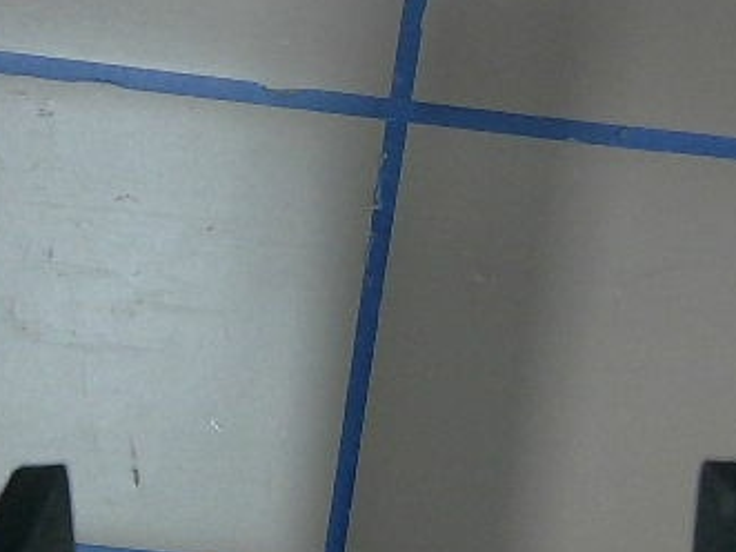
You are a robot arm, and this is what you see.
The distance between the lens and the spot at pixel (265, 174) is 471 mm.
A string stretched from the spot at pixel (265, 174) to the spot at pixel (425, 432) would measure 145 mm.
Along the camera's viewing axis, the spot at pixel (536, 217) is 483 mm out.
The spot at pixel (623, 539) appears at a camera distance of 513 mm.
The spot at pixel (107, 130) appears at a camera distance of 462 mm.
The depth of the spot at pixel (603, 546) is 514 mm.
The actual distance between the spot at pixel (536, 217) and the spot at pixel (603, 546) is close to 165 mm.
